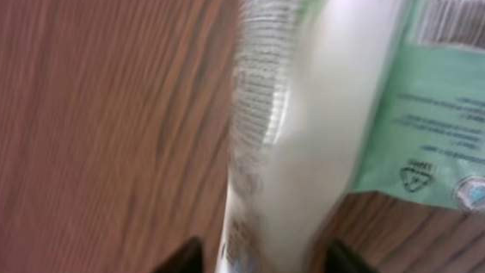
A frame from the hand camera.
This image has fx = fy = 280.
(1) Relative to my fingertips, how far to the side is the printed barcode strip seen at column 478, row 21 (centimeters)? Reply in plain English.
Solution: For the printed barcode strip seen at column 478, row 21: 7.3 cm to the right.
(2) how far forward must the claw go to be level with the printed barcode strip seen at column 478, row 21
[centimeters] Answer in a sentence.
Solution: I'd say 3.2 cm.
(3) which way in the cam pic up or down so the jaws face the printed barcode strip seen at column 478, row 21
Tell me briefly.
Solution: Needs to go up.
